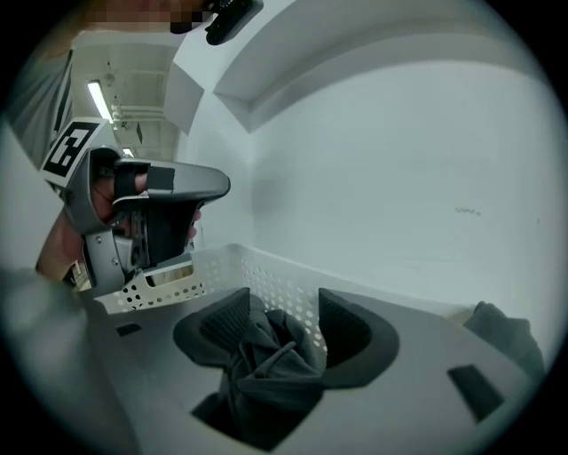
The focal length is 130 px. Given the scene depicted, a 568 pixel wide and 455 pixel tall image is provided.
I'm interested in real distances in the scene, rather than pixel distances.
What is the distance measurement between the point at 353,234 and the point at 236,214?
0.37 metres

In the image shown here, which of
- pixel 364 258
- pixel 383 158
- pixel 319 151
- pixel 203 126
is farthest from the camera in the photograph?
pixel 203 126

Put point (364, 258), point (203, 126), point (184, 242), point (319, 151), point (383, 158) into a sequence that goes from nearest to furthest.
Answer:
point (184, 242) → point (383, 158) → point (364, 258) → point (319, 151) → point (203, 126)

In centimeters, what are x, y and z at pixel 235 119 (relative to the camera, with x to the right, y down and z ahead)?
(-17.6, -39.7, 40.1)

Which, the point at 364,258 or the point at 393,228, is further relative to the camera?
the point at 364,258

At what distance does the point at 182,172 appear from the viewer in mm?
93

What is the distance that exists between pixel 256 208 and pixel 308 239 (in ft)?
0.76

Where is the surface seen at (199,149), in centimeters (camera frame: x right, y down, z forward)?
(-26.0, -24.1, 34.2)

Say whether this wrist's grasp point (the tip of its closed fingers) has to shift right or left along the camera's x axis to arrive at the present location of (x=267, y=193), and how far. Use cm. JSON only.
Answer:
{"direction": "left", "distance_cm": 4.4}

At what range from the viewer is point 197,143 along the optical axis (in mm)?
335

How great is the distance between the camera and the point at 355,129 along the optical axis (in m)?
0.21

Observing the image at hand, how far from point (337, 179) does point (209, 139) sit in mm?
408

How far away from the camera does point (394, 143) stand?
16.8 centimetres

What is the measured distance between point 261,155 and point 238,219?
0.767 feet

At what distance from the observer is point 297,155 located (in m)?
0.32

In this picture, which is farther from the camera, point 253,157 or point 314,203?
point 253,157

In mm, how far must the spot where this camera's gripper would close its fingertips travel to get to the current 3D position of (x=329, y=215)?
223

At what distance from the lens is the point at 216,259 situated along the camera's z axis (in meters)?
0.22

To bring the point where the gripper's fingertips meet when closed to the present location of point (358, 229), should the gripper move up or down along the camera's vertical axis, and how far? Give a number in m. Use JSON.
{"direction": "up", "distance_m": 0.049}

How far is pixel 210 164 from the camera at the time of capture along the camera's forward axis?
0.38 metres

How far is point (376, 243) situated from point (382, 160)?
0.491ft

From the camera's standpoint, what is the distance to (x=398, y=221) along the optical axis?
189 millimetres

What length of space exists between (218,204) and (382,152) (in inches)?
17.61

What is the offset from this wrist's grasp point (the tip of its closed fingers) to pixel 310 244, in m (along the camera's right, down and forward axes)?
(0.075, -0.009, 0.228)

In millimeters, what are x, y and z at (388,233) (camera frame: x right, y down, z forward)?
(186, 10, 204)

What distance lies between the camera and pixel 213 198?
0.13m

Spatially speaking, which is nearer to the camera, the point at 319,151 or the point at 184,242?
the point at 184,242
